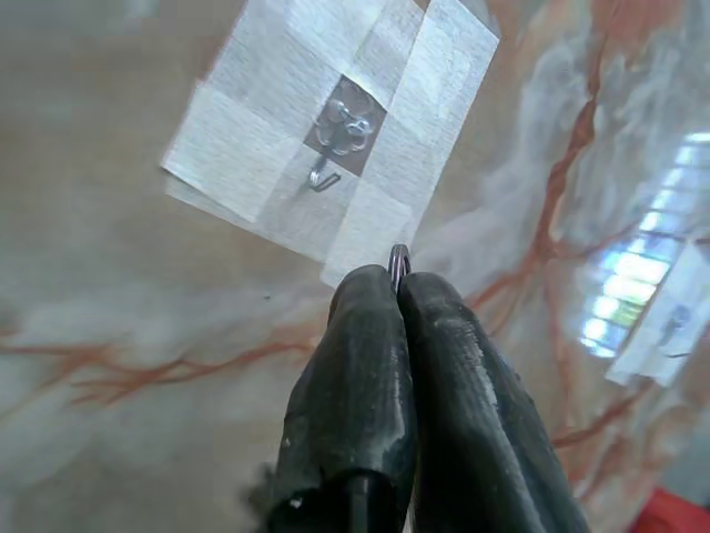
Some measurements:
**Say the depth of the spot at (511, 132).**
191mm

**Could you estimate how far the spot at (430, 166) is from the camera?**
176mm

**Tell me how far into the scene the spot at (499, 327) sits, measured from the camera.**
241mm

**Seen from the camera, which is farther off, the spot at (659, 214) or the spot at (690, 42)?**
the spot at (659, 214)

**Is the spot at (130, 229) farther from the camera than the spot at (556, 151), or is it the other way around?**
the spot at (556, 151)

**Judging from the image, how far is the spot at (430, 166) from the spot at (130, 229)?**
110mm

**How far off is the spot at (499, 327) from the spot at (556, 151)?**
94mm

